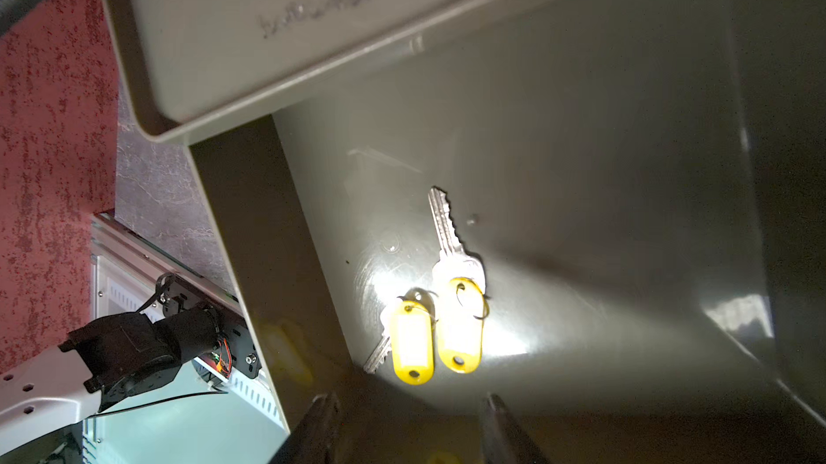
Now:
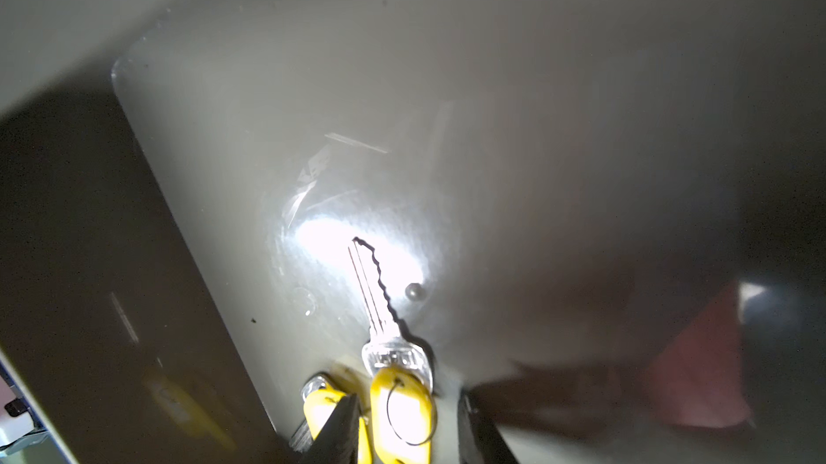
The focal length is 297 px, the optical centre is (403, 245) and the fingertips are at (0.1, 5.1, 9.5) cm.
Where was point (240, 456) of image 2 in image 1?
[320, 387]
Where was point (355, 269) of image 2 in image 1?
[433, 208]
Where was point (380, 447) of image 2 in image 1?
[442, 349]
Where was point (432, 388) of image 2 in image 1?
[484, 290]
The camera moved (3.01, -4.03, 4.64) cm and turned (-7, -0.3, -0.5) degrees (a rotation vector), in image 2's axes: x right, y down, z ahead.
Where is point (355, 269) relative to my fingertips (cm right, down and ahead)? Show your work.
Match in image 1: (433, 208)
Lens distortion: small
With the camera's turn undone = (433, 208) rotated by (7, 0.3, 0.5) degrees = (436, 171)
Parallax in y = 171 - 269 = -98 px
Pixels from centre = 171 - 245 = -74 px
Depth = (focal length × move down - pixels from centre × move ahead) / parallax = (297 × (-4.03) - (-74) × 4.64) / (-98) = (-1196.91 - (-343.36)) / (-98) = -853.55 / (-98) = 8.7 cm
Right of the camera = (x - centre x) × depth / focal length = (355 - 403) × 8.7 / 297 = -1.4 cm
Down from the camera = (y - centre y) × depth / focal length = (269 - 245) × 8.7 / 297 = 0.7 cm
From the fingertips = (right, down, depth) - fingertips = (-1.4, 0.7, 8.7) - (0.1, 5.1, 9.5) = (-1.5, -4.4, -0.8) cm
Between the fingers? no
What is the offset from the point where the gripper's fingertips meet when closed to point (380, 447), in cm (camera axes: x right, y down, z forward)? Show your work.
Match in image 1: (442, 349)
Lens distortion: small
With the camera's turn undone = (442, 349) rotated by (7, 0.3, 0.5) degrees = (442, 310)
Parallax in y = 310 - 447 = -137 px
Pixels from centre = 310 - 245 = 65 px
Depth = (focal length × move down - pixels from centre × move ahead) / parallax = (297 × (-4.03) - 65 × 4.64) / (-137) = (-1196.91 - 301.6) / (-137) = -1498.51 / (-137) = 10.9 cm
Right of the camera ≈ -0.9 cm
Down from the camera ≈ 7.0 cm
From the fingertips = (right, down, depth) - fingertips = (-0.9, 7.0, 10.9) - (0.1, 5.1, 9.5) = (-1.0, 1.9, 1.4) cm
Between the fingers? no
